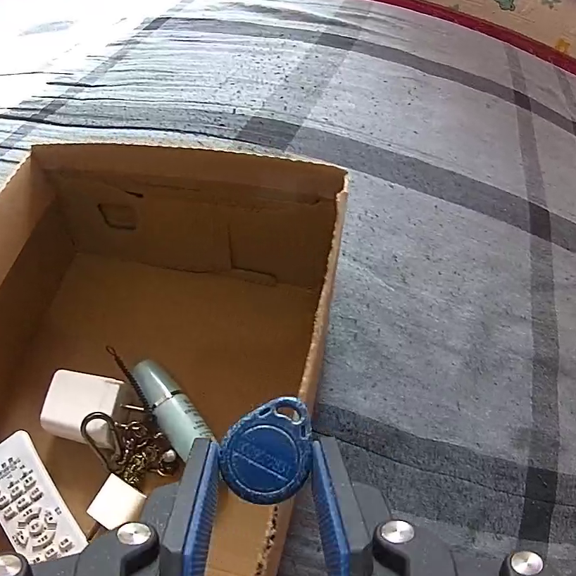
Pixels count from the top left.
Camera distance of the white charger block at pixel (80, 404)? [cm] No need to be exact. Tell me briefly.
Looks like 25 cm.

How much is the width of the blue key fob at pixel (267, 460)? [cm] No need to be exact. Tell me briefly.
Approximately 3 cm.

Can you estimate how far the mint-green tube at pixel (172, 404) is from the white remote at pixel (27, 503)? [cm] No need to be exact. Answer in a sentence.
It's about 11 cm.

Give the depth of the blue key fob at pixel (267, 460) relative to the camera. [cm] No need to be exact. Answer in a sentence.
It's about 12 cm away.

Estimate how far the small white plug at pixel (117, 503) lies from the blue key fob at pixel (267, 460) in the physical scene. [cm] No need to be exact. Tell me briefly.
About 14 cm.

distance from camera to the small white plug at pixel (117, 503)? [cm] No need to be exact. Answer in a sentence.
It's roughly 22 cm from the lens.

